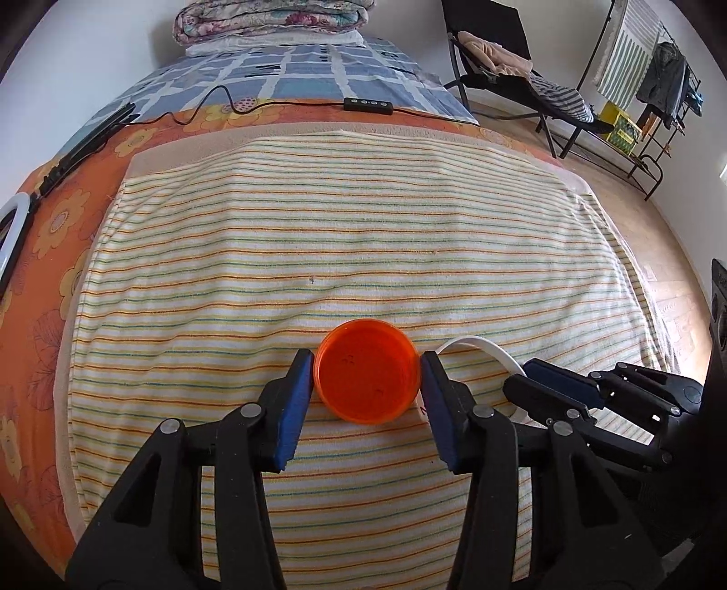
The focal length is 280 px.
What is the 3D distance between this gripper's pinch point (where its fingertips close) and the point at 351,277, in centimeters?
5.4

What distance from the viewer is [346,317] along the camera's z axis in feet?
0.500

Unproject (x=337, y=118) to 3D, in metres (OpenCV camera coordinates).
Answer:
(-0.034, -0.210, 0.303)

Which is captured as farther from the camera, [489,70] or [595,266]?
[489,70]

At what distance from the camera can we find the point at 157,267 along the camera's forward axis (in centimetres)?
14.8

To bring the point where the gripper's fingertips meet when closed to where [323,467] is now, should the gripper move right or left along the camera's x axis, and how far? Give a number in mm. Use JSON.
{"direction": "left", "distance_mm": 19}

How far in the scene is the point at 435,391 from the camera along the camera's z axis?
91 millimetres

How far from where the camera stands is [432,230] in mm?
197

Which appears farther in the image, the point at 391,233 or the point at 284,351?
the point at 391,233

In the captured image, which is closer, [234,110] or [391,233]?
[391,233]

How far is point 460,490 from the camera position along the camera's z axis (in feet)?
0.367

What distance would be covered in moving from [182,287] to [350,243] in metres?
0.110

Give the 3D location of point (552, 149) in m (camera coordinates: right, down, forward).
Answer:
(0.887, -0.650, 0.987)

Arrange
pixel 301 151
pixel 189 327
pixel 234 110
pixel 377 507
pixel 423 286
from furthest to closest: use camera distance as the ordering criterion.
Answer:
pixel 234 110 > pixel 301 151 > pixel 423 286 > pixel 189 327 > pixel 377 507

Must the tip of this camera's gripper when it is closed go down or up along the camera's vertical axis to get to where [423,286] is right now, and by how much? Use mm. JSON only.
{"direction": "up", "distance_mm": 36}

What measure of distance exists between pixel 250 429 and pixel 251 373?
0.066m

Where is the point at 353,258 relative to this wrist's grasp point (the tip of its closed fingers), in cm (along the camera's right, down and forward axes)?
(-0.7, -5.2, 4.2)

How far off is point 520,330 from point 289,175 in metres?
0.204

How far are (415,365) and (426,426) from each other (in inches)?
1.69

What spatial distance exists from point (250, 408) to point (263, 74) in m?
0.674

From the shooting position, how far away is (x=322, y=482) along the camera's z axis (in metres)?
0.107

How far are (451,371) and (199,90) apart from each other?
0.653 metres

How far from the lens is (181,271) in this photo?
0.487 ft

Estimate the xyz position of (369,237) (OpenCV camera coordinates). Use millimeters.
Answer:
(3, -33, 183)

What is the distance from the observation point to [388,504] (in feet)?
0.346

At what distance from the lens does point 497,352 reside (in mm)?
148

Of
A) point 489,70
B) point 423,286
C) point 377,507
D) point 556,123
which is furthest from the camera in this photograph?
point 556,123
